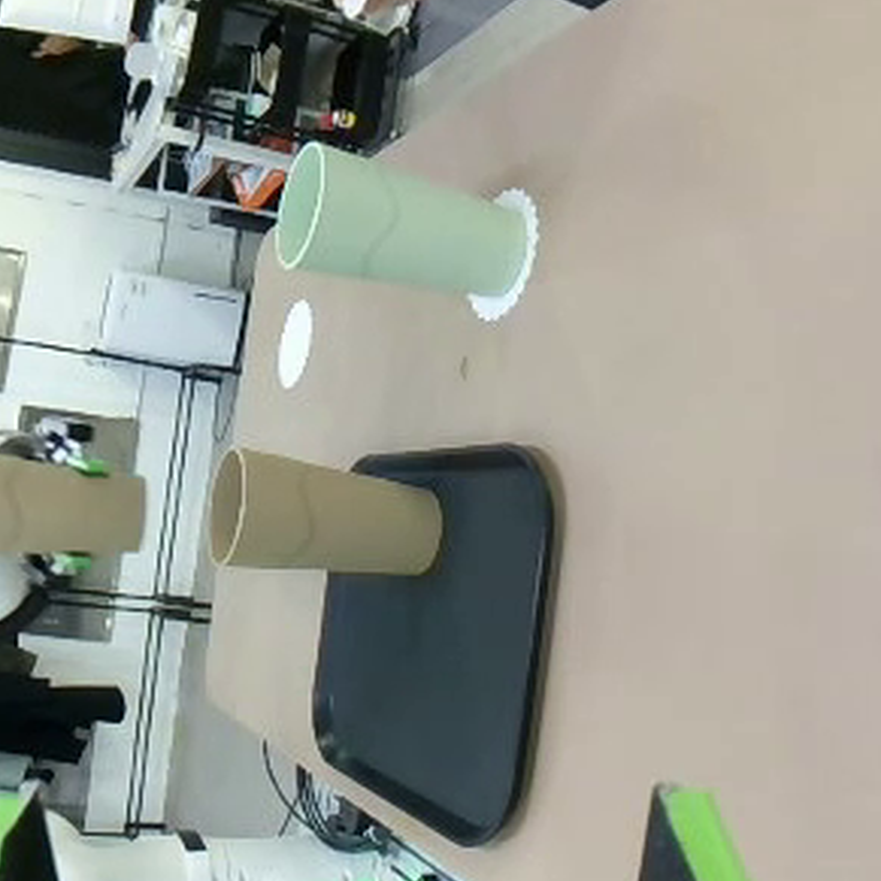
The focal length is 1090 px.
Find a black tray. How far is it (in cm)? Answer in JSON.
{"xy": [428, 661], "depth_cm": 78.9}
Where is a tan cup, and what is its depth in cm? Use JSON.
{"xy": [280, 510], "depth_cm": 74.1}
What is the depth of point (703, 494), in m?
0.531
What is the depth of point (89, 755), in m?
4.623
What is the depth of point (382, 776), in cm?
83.6
